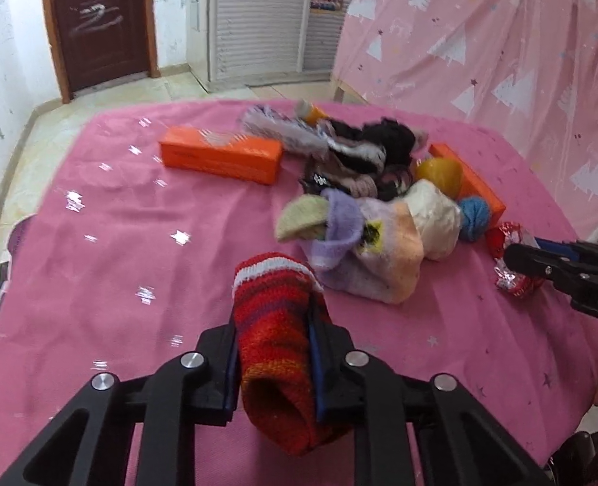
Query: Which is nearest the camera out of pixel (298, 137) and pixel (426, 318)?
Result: pixel (426, 318)
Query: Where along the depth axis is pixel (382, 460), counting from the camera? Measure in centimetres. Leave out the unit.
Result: 4.4
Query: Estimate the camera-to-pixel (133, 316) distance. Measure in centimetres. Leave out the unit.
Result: 13.0
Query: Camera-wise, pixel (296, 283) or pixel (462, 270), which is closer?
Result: pixel (296, 283)
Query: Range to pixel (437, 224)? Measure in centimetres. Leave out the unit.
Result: 16.5
